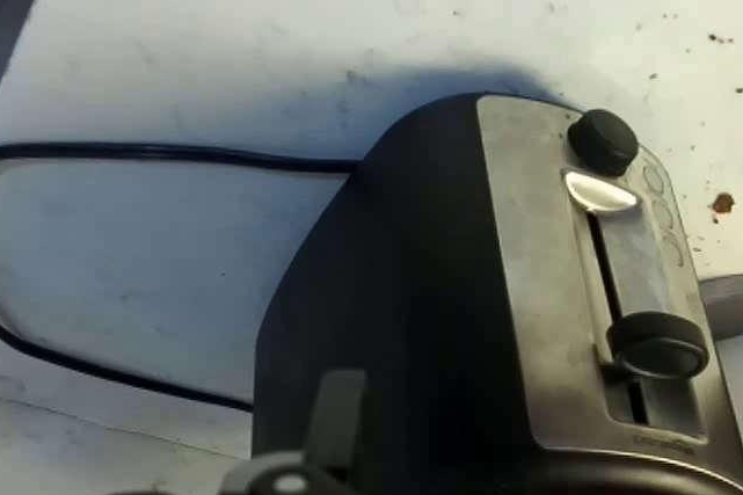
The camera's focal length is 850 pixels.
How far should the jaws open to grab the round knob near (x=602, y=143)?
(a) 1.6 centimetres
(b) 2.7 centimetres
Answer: b
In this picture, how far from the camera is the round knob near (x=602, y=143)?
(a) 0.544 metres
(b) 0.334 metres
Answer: b
